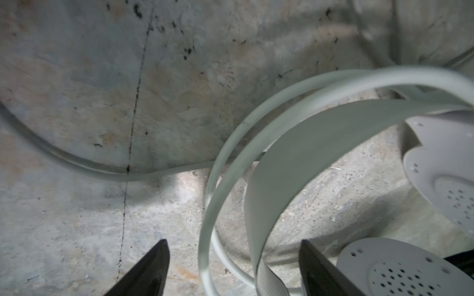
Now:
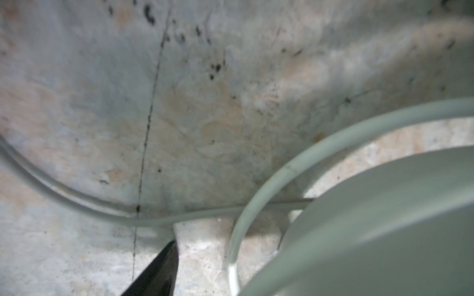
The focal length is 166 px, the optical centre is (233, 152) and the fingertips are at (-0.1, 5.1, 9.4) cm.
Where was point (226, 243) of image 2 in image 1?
[203, 195]
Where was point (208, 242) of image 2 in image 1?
[189, 195]
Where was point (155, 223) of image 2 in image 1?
[143, 177]
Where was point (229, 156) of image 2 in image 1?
[202, 119]
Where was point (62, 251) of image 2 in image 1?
[54, 217]
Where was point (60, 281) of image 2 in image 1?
[50, 250]
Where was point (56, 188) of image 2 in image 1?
[53, 152]
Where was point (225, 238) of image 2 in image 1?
[202, 191]
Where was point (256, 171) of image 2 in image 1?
[223, 131]
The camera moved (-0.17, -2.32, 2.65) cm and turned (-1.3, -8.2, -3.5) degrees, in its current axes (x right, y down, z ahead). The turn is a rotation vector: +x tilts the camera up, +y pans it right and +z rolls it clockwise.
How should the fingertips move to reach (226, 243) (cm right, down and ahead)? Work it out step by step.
In image 1: (203, 195)
Lens distortion: small
With the camera's turn undone = (203, 195) rotated by (1.3, 8.2, 3.5) degrees = (225, 189)
Disparity in y = 189 - 243 = -54 px
Pixels from centre = 189 - 152 = 37 px
Depth = (focal length · move down - pixels from centre · move ahead) / disparity = (166 · (-2.32) - 37 · 2.65) / (-54) = (-385.12 - 98.05) / (-54) = -483.17 / (-54) = 8.9 cm
Right of the camera ≈ -0.4 cm
Down from the camera ≈ 4.6 cm
From the fingertips = (right, down, depth) - fingertips = (-0.4, 4.6, 8.9) - (-0.1, 5.1, 9.4) = (-0.3, -0.5, -0.5) cm
Between the fingers? yes
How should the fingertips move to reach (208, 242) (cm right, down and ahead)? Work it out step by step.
In image 1: (189, 195)
Lens distortion: small
With the camera's turn undone = (189, 195) rotated by (1.3, 8.2, 3.5) degrees = (211, 188)
Disparity in y = 188 - 242 = -54 px
Pixels from centre = 188 - 152 = 36 px
Depth = (focal length · move down - pixels from centre · move ahead) / disparity = (166 · (-2.32) - 36 · 2.65) / (-54) = (-385.12 - 95.4) / (-54) = -480.52 / (-54) = 8.9 cm
Right of the camera ≈ -1.3 cm
Down from the camera ≈ 4.5 cm
From the fingertips = (right, down, depth) - fingertips = (-1.3, 4.5, 8.9) - (-0.1, 5.1, 9.4) = (-1.2, -0.6, -0.5) cm
Between the fingers? yes
